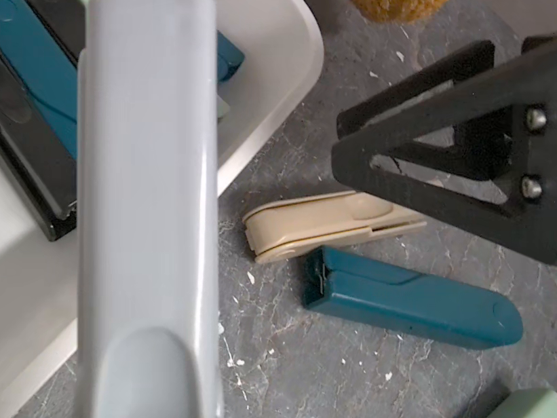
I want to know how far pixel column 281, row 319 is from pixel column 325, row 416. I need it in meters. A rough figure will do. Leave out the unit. 0.05
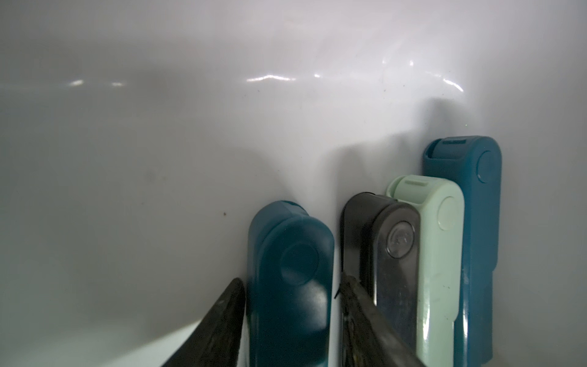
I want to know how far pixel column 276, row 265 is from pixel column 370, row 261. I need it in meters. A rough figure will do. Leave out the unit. 0.04
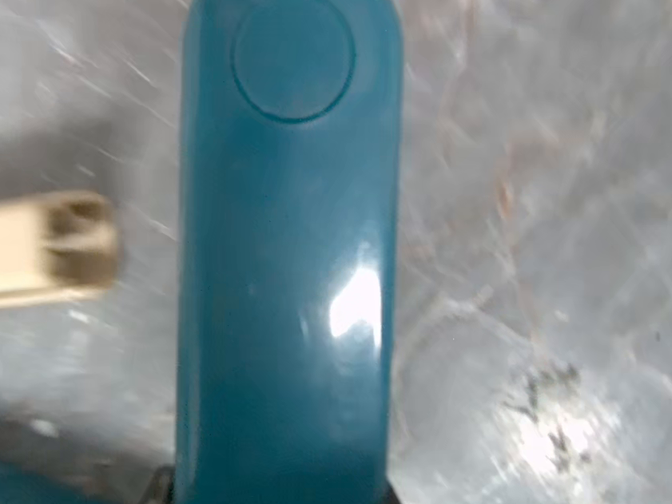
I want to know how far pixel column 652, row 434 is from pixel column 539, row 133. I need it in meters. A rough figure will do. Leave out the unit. 0.08
